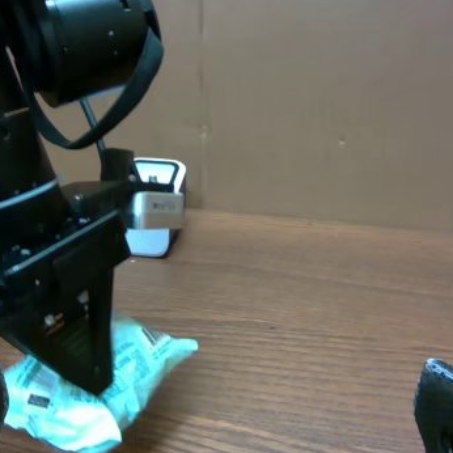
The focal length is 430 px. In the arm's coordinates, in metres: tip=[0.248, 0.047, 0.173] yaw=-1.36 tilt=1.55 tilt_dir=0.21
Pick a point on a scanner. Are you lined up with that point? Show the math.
Scanner: at (153, 208)
Going straight down, the gripper lands: below the image
Gap right in the image ≈ -0.034 m
Gap up in the image ≈ 0.163 m
Image right, in the arm's axes = (cos(yaw), sin(yaw)) = (cos(-1.36), sin(-1.36)) = (0.209, -0.978)
Image up, in the arm's axes = (-sin(yaw), cos(yaw)) = (0.978, 0.209)
Move = gap right · image right + gap up · image up = -0.034 · (0.209, -0.978) + 0.163 · (0.978, 0.209) = (0.152, 0.067) m
Target = tip + move = (0.248, 0.047) + (0.152, 0.067) = (0.400, 0.114) m
Length of the move = √(0.152² + 0.067²) = 0.166 m
Lined up (within 0.02 m)? 0.166 ≥ 0.02, so no
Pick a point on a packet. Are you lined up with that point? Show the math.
Packet: at (127, 372)
Going straight down, the gripper lands: below the image
Gap right in the image ≈ -0.048 m
Gap up in the image ≈ 0.117 m
Image right, in the arm's axes = (cos(yaw), sin(yaw)) = (cos(-1.36), sin(-1.36)) = (0.209, -0.978)
Image up, in the arm's axes = (-sin(yaw), cos(yaw)) = (0.978, 0.209)
Move = gap right · image right + gap up · image up = -0.048 · (0.209, -0.978) + 0.117 · (0.978, 0.209) = (0.104, 0.071) m
Target = tip + move = (0.248, 0.047) + (0.104, 0.071) = (0.352, 0.118) m
Length of the move = √(0.104² + 0.071²) = 0.126 m
Lined up (within 0.02 m)? 0.126 ≥ 0.02, so no
